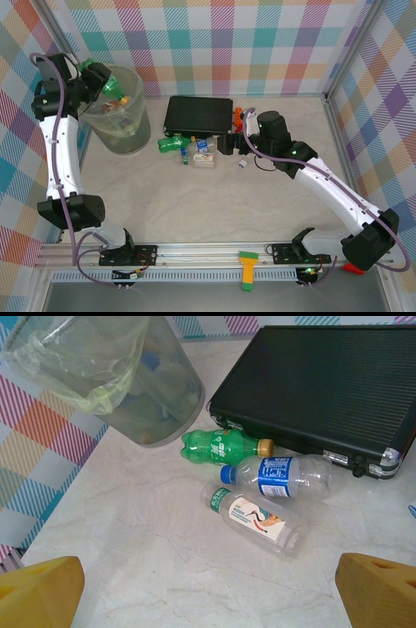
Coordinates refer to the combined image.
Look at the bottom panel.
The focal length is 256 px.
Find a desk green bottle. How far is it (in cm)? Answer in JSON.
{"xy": [221, 445], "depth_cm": 40.4}
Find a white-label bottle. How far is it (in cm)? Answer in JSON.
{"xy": [256, 518], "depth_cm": 32.0}
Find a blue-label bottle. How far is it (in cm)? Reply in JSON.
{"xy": [276, 474], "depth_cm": 33.9}
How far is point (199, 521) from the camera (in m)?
0.429
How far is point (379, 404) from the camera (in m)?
0.308
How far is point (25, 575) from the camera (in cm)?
7.5
